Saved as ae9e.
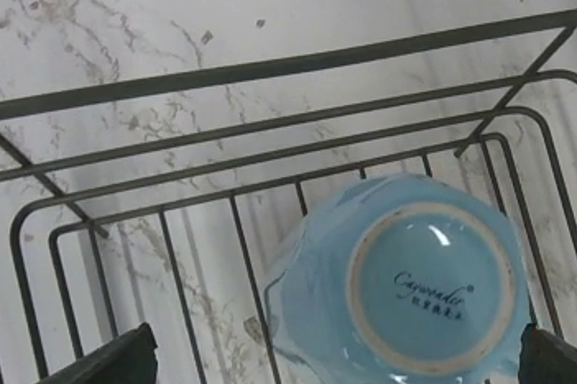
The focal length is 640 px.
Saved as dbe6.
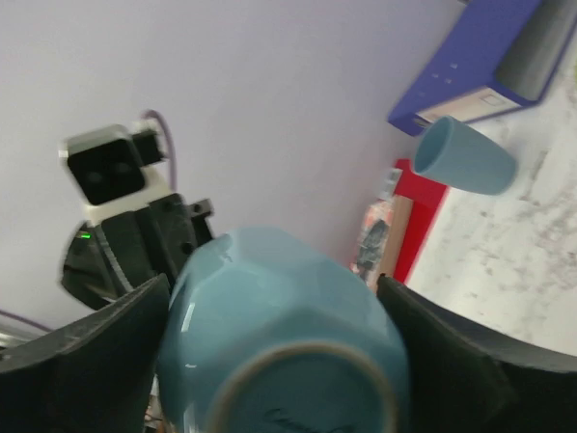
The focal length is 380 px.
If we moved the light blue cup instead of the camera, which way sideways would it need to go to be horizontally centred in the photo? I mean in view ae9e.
left
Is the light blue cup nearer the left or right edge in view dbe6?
right
